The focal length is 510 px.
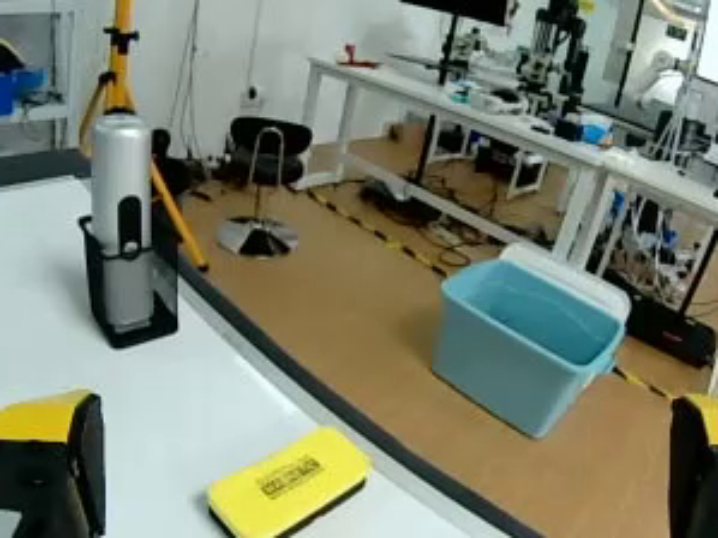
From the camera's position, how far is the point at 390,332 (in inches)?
71.75

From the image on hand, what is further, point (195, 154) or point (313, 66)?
point (195, 154)

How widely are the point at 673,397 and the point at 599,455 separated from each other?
525mm

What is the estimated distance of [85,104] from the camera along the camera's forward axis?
2.23 meters

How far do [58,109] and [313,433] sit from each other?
1.88 metres

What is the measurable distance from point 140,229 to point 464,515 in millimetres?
329

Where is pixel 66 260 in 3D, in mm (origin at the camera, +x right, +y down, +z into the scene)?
(-330, 3, 504)

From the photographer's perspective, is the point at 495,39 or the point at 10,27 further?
the point at 495,39

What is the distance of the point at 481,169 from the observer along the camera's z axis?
3.93 metres

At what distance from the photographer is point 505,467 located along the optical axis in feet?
4.38

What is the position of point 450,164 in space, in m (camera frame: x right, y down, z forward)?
(0.708, -0.803, 3.823)

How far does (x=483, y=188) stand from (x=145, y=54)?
7.822ft

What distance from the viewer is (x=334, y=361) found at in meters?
1.63

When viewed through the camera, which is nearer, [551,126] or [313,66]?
[551,126]

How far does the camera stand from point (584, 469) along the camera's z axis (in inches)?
52.44

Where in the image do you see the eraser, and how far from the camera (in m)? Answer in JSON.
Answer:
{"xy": [291, 488], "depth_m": 0.304}

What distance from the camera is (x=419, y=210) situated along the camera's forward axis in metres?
2.85

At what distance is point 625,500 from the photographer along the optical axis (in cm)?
122.2
